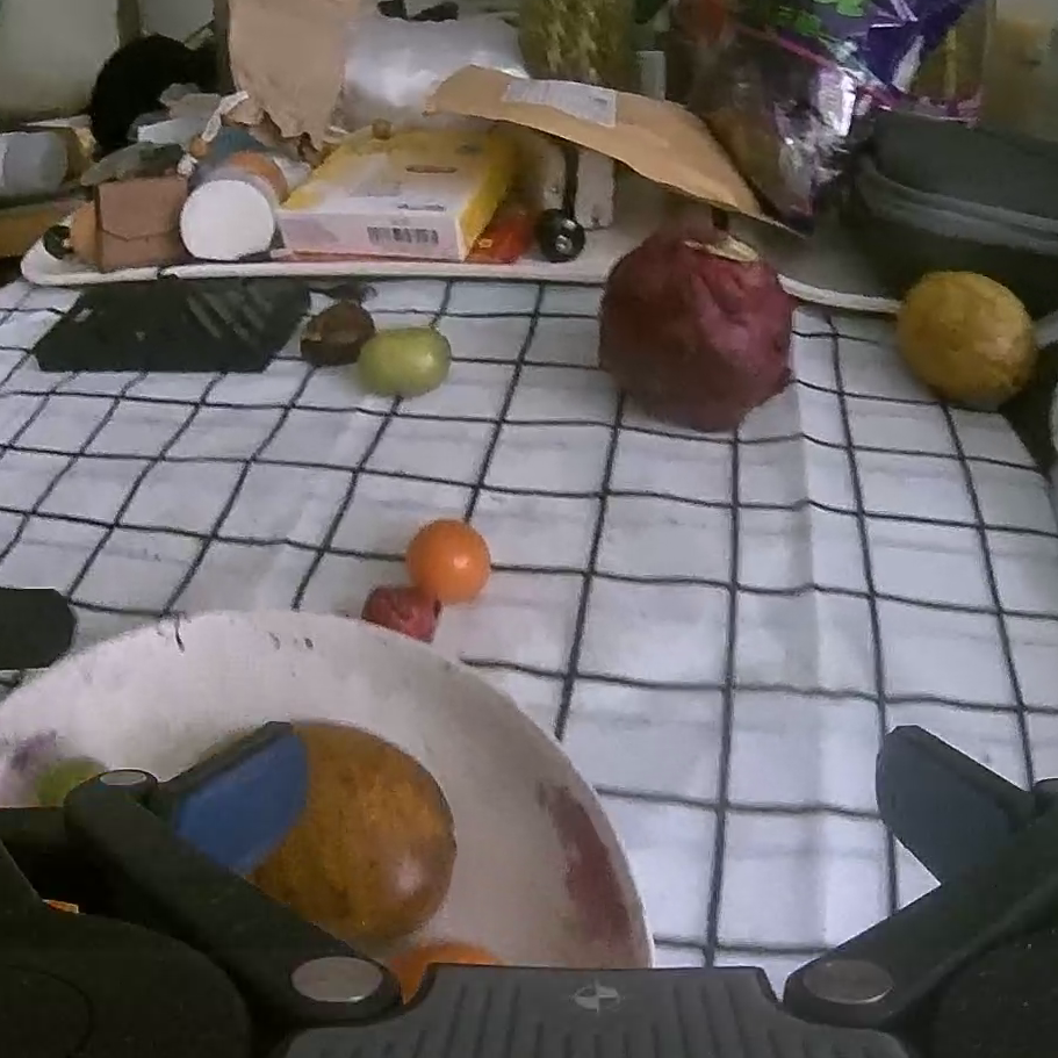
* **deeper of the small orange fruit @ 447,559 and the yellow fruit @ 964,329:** The yellow fruit.
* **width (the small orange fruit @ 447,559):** 1.1 inches.
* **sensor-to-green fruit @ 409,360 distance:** 13.6 inches.
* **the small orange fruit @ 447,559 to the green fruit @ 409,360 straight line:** 4.5 inches.
